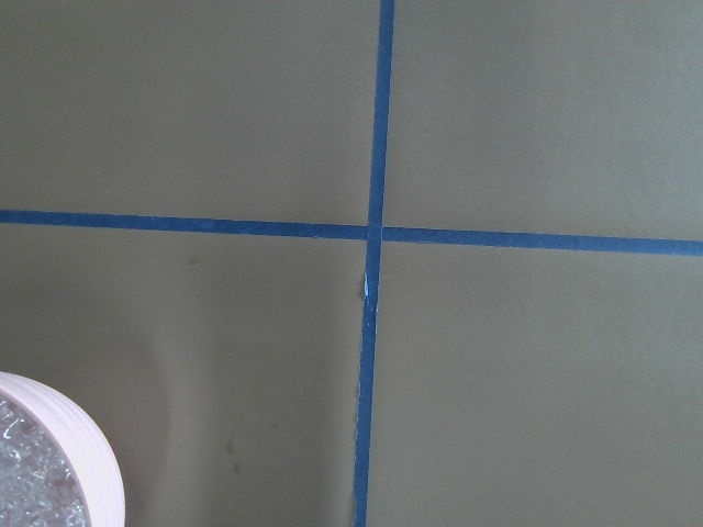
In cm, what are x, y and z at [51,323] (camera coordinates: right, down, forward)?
(-22.2, 4.5, 37.3)

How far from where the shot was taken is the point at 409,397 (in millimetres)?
353

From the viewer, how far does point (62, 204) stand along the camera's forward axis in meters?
0.376

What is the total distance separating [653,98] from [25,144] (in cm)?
45.5

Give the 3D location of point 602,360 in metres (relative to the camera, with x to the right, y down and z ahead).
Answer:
(0.170, 0.067, 0.346)

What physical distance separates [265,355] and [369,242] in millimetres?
109

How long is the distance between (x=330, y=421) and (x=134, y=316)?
160 mm

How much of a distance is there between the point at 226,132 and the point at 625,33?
290mm

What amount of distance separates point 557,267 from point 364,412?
0.167 m

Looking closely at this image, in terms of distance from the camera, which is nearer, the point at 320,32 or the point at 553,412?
the point at 553,412

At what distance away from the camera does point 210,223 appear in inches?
14.49

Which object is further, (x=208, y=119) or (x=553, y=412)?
(x=208, y=119)

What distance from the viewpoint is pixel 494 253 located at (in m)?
0.353

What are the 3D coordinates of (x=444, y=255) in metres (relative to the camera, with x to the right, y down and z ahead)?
(0.064, -0.005, 0.356)

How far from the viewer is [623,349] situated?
34.5 cm

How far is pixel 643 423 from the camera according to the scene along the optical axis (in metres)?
0.342

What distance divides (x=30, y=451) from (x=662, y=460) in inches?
16.21

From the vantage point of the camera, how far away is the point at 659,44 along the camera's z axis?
352mm

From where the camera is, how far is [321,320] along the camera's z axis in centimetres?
35.9

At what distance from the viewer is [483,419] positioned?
34.9cm
